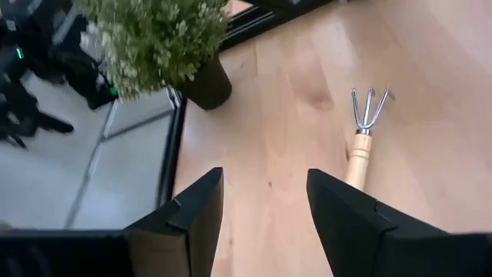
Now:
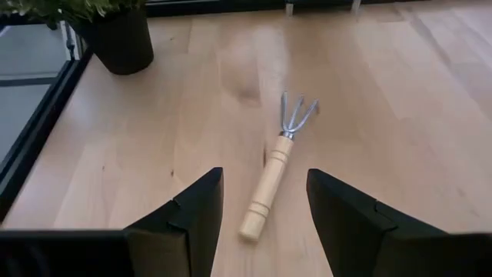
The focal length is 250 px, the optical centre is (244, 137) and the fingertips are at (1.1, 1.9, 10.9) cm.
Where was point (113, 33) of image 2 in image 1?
[199, 82]
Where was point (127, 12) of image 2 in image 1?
[206, 64]
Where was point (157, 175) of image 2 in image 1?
[259, 187]
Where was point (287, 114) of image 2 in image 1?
[360, 110]
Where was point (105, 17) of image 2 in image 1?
[194, 79]
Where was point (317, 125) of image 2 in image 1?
[395, 111]
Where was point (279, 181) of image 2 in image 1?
[364, 176]
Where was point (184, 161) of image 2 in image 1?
[277, 172]
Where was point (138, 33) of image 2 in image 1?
[217, 76]
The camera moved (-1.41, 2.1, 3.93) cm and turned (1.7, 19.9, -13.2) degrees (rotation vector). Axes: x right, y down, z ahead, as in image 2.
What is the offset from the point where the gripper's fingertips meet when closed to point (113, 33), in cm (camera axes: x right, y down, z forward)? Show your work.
In image 1: (199, 82)
Lens distortion: small
With the camera's turn undone = (199, 82) rotated by (-1.7, -19.9, 13.2) degrees = (116, 63)
Disparity in y = 63 - 33 = 30 px
Pixels from centre = 63 - 137 = -74 px
Depth = (focal length · move down - pixels from centre · move ahead) / disparity = (250 · 2.1 - (-74) · 3.93) / 30 = (525 - (-290.82)) / 30 = 815.82 / 30 = 27.2 cm
Right of the camera ≈ -14.4 cm
Down from the camera ≈ -11.4 cm
From the fingertips = (right, down, depth) - fingertips = (-14.4, -11.4, 27.2) - (1.1, 1.9, 10.9) = (-15.5, -13.3, 16.3) cm
Between the fingers? no
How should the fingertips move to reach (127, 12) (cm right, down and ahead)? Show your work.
In image 1: (206, 64)
Lens distortion: small
With the camera's turn undone = (206, 64) rotated by (-1.7, -19.9, 13.2) degrees = (130, 46)
Disparity in y = 46 - 12 = 34 px
Pixels from centre = 46 - 137 = -91 px
Depth = (focal length · move down - pixels from centre · move ahead) / disparity = (250 · 2.1 - (-91) · 3.93) / 34 = (525 - (-357.63)) / 34 = 882.63 / 34 = 26.0 cm
Right of the camera ≈ -12.3 cm
Down from the camera ≈ -13.1 cm
From the fingertips = (right, down, depth) - fingertips = (-12.3, -13.1, 26.0) - (1.1, 1.9, 10.9) = (-13.4, -15.0, 15.1) cm
Between the fingers? no
